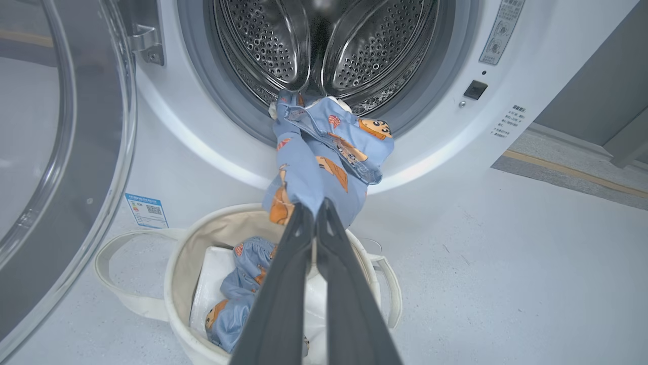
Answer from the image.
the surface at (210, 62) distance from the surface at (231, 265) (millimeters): 340
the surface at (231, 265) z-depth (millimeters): 455
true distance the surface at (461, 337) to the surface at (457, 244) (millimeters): 294
